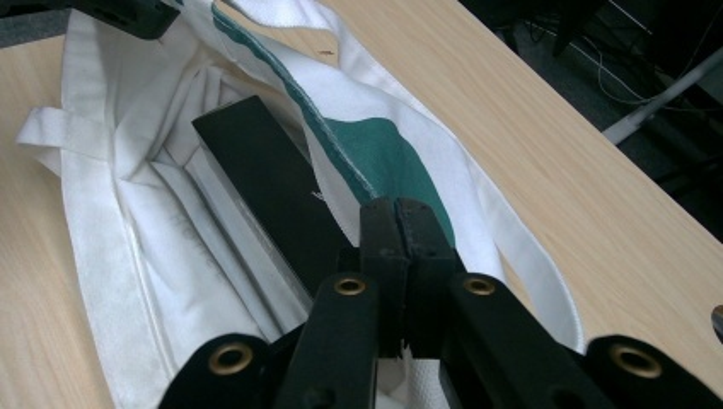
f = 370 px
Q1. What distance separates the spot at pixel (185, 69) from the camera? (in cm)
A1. The depth is 26.8 cm.

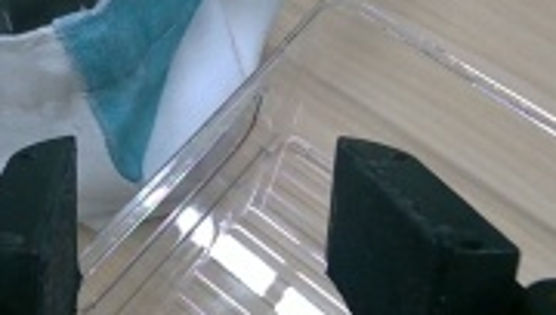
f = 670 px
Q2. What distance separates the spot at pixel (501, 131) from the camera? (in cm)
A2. The depth is 30.0 cm.

